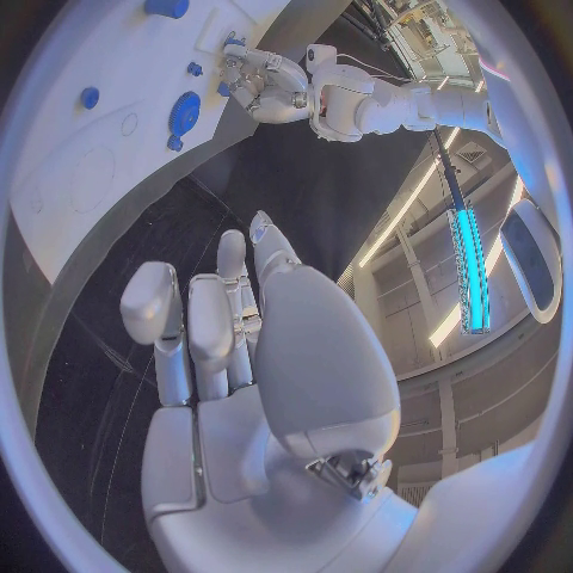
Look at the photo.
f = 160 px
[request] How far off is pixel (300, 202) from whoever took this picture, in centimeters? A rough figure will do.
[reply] 108
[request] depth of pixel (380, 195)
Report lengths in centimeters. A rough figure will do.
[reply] 111
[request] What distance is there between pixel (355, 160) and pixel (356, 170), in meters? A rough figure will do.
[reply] 0.06
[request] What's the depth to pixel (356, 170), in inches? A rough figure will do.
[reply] 39
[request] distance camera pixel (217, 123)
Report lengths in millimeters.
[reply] 290
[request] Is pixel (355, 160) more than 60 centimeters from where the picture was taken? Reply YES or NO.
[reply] YES
